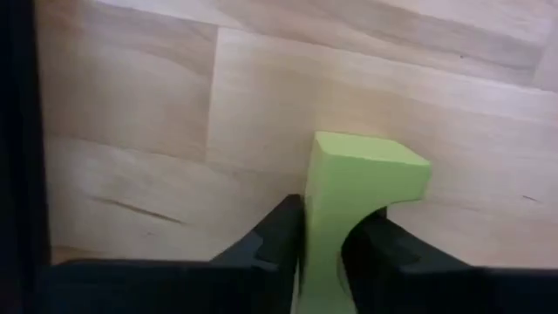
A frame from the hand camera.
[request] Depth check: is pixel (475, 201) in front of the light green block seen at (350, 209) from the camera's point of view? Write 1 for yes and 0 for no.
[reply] 0
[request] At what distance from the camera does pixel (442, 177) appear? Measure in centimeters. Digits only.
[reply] 10.0
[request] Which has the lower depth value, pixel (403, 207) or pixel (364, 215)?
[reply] pixel (364, 215)
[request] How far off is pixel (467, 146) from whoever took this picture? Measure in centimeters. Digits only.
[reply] 9.6
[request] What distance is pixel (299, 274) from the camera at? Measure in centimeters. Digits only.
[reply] 8.6
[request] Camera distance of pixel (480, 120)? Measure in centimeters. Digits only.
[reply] 9.4
